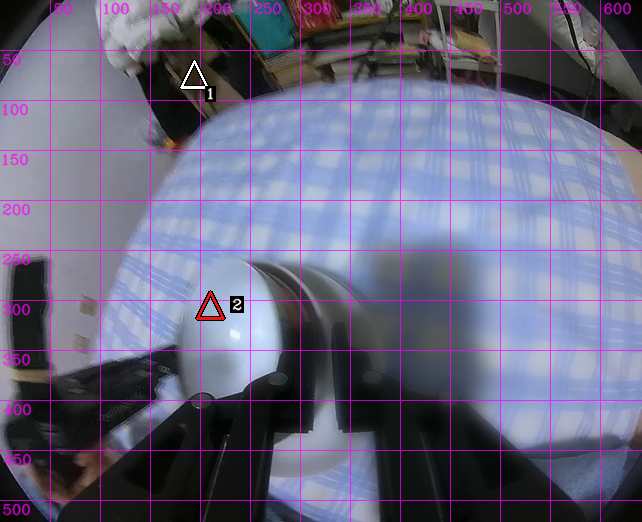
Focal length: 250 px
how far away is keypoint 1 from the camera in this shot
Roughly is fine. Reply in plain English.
From the viewpoint of this photo, keypoint 1 is 713mm away.

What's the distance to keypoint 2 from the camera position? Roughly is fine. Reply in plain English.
Measured from the camera, keypoint 2 is 160mm away.

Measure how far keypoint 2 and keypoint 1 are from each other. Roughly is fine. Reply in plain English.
A straight line from keypoint 2 to keypoint 1 would be 1111mm long.

